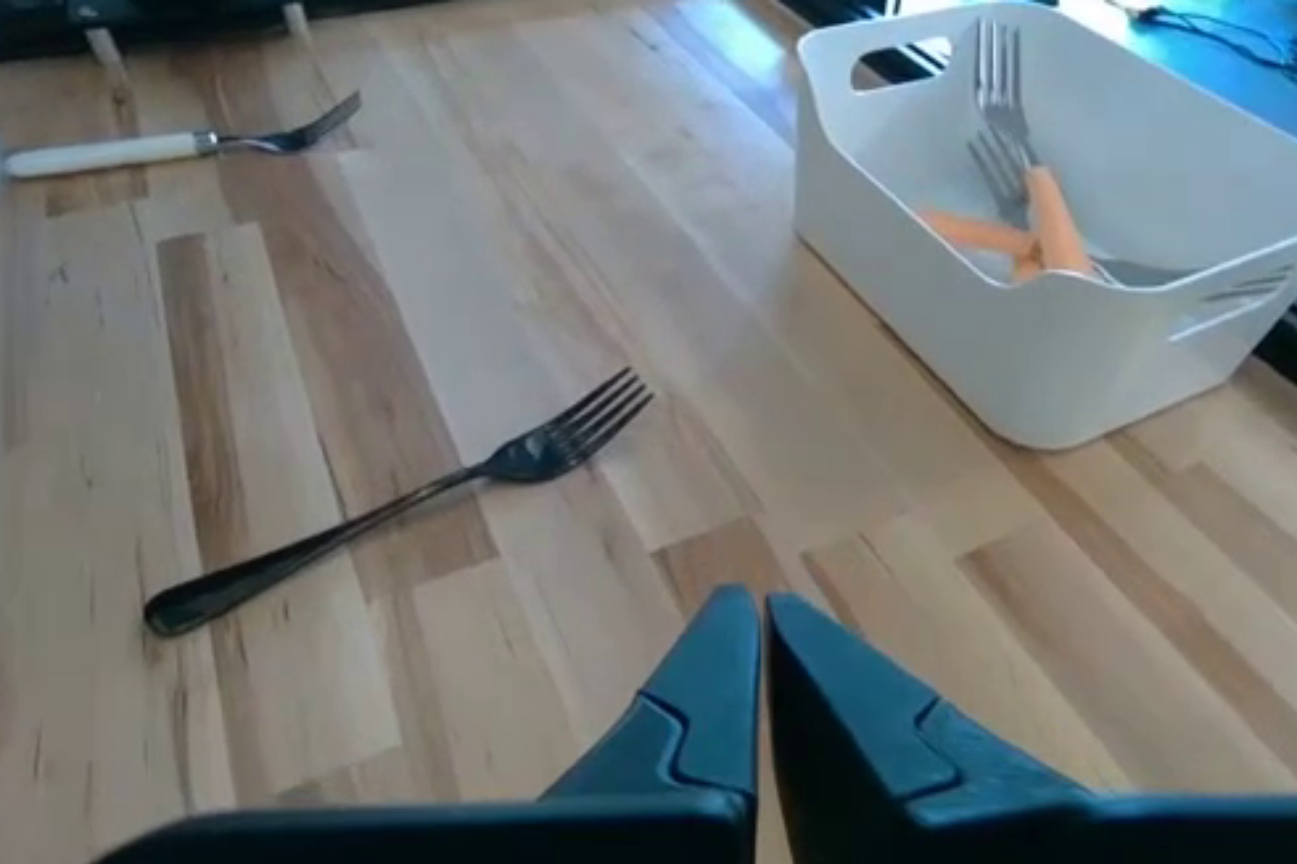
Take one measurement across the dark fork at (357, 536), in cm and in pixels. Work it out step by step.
Physical span ≈ 18.0 cm
Edges: (155, 634), (650, 395)
Apparent span = √((650 - 155)² + (634 - 395)²) = 550 px
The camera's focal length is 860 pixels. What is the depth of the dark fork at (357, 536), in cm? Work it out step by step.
Distance from the camera = focal length · physical span / apparent span = 860 · 18.0 / 550 = 28.1 cm
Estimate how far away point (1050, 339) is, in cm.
27.8
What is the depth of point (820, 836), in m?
0.075
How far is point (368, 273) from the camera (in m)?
0.374
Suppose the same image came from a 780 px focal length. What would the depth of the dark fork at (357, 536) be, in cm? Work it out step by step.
Distance from the camera = focal length · physical span / apparent span = 780 · 18.0 / 550 = 25.5 cm
